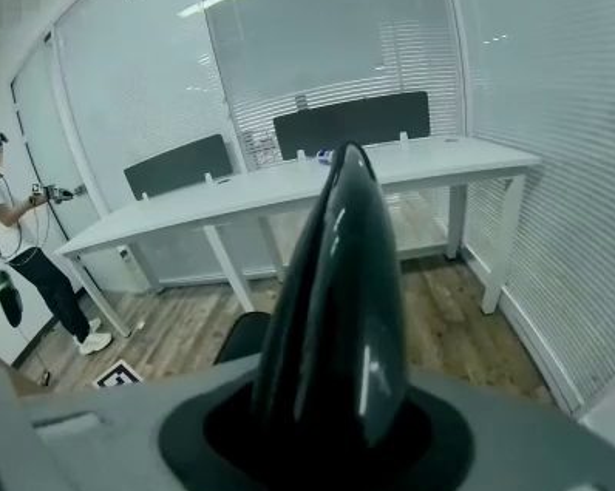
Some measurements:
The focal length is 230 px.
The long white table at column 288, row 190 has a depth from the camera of 741 mm.
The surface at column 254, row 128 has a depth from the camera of 1155 mm.
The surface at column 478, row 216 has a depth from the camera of 1118 mm.
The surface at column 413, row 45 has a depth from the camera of 843 mm.
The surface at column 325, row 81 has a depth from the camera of 992 mm.
